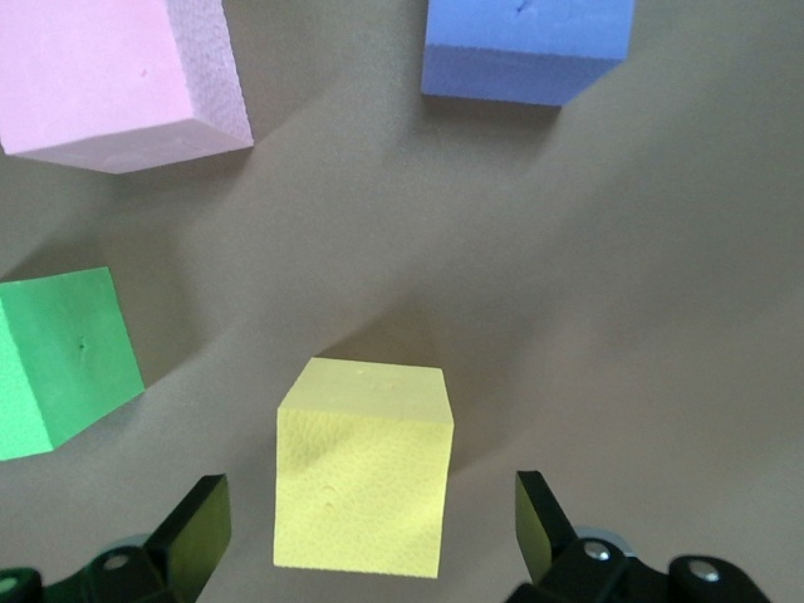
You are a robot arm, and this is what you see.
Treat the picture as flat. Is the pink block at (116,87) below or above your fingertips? Above
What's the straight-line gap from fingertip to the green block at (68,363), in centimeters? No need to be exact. 12 centimeters
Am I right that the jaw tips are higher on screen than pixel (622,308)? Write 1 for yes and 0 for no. 0
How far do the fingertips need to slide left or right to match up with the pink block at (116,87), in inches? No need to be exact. Left: 3 inches
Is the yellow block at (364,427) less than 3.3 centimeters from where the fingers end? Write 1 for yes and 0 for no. 1
